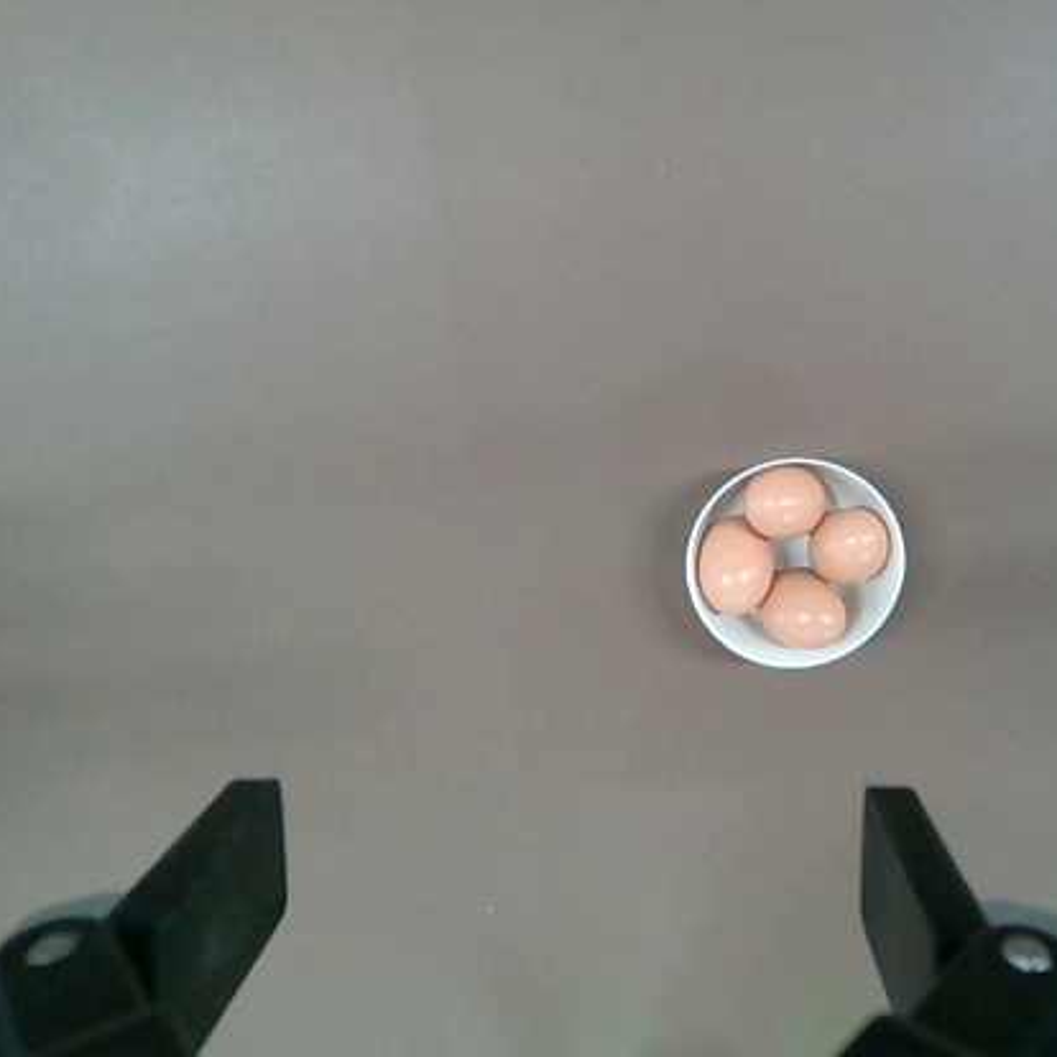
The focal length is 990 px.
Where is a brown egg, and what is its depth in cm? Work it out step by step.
Position in the image: (802, 611)
Opposite edges: (762, 610), (843, 610)
Size in pixels = 843 - 762 = 81 px
Real size ≈ 4.4 cm
Depth = focal length · real size / size in pixels = 990 · 4.4 / 81 = 53.8 cm
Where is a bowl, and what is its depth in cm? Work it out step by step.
Position in the image: (871, 598)
Opposite edges: (685, 562), (905, 562)
Size in pixels = 905 - 685 = 220 px
Real size ≈ 12.1 cm
Depth = focal length · real size / size in pixels = 990 · 12.1 / 220 = 54.5 cm
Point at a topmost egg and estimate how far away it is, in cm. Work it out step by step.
Position in the image: (785, 496)
Opposite edges: (746, 501), (825, 501)
Size in pixels = 825 - 746 = 79 px
Real size ≈ 4.2 cm
Depth = focal length · real size / size in pixels = 990 · 4.2 / 79 = 52.6 cm
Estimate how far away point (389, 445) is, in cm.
57.5
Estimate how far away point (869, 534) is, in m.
0.530
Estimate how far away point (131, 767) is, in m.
0.610
